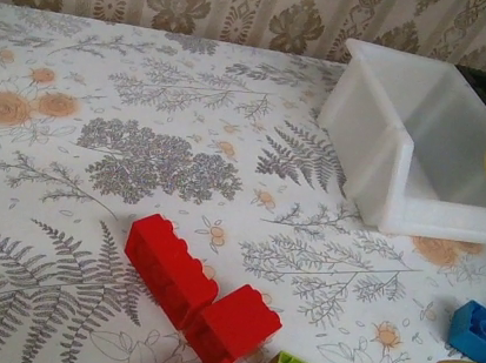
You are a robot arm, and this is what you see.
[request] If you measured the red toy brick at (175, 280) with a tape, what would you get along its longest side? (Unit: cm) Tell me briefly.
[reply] Taking its longest dimension, the red toy brick at (175, 280) measures about 6.4 cm.
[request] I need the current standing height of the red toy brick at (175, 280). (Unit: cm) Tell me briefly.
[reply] The red toy brick at (175, 280) stands 3.2 cm high.
